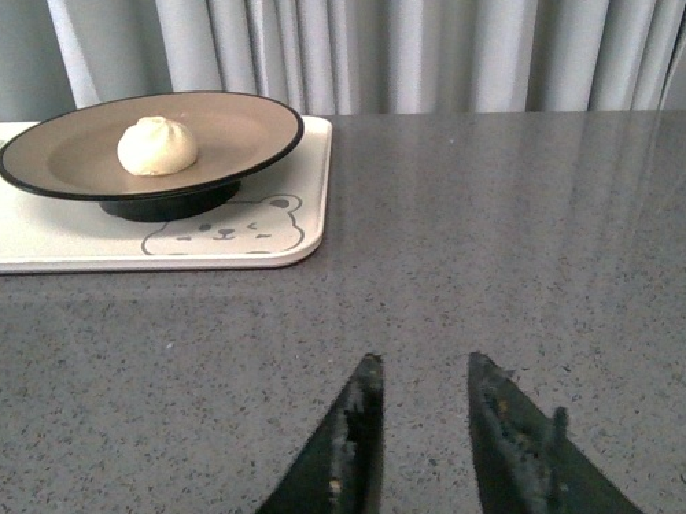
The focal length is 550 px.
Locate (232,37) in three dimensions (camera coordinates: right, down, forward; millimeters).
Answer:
(-118, -235, 585)

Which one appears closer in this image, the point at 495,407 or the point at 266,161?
the point at 495,407

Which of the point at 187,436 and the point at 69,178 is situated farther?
the point at 69,178

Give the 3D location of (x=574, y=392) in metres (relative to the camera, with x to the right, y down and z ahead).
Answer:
(0.114, 0.067, 0.264)

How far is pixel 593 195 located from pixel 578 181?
3.0 cm

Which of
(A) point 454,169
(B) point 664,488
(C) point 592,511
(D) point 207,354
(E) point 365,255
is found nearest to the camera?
(C) point 592,511

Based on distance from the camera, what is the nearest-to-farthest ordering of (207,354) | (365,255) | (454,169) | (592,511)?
(592,511), (207,354), (365,255), (454,169)

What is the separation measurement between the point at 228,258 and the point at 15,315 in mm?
129

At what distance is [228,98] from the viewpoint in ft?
1.75

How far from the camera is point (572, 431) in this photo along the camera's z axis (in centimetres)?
24.4

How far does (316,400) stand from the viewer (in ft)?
0.87

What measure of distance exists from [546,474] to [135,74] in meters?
0.67

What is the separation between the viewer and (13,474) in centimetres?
24.0

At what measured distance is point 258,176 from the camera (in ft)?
1.61

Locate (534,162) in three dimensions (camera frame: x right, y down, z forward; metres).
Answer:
(0.184, -0.091, 0.514)

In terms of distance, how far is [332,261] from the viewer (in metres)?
0.37

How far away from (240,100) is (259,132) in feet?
0.21

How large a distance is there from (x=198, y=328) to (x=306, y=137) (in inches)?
11.91

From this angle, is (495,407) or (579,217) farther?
(579,217)

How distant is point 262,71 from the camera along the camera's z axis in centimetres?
60.6

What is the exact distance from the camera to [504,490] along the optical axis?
0.257 feet

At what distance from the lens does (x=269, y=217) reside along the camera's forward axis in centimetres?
42.3

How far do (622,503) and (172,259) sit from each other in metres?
0.33
